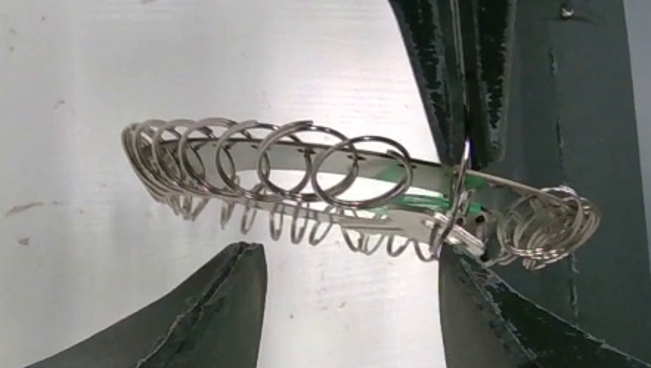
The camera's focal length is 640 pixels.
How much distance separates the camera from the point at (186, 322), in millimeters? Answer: Around 96 millimeters.
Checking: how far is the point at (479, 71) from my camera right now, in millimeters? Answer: Around 116 millimeters.
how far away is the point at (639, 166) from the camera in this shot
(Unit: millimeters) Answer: Around 439 millimeters.
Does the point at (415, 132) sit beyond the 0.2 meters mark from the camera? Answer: Yes.
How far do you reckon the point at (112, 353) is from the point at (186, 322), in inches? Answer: Around 0.5 inches.
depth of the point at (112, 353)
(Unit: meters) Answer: Around 0.085 meters.
